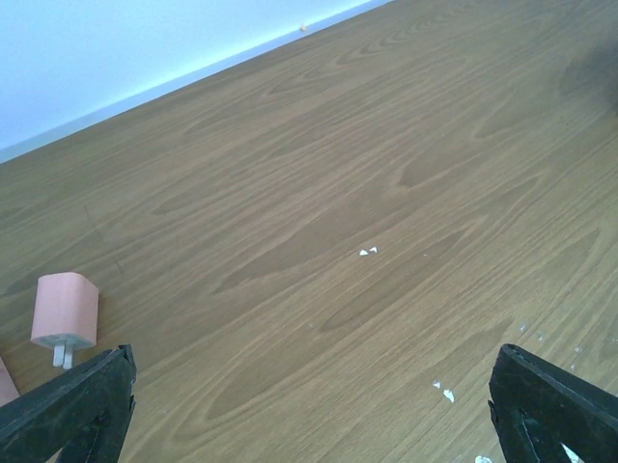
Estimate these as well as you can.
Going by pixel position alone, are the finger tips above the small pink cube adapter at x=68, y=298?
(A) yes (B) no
B
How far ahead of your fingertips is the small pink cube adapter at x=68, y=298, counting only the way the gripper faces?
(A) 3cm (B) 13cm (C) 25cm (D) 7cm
B
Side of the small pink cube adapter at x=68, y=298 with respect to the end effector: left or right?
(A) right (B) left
B
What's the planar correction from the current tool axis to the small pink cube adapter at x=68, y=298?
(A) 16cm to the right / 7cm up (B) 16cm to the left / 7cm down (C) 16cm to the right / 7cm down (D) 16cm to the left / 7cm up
B
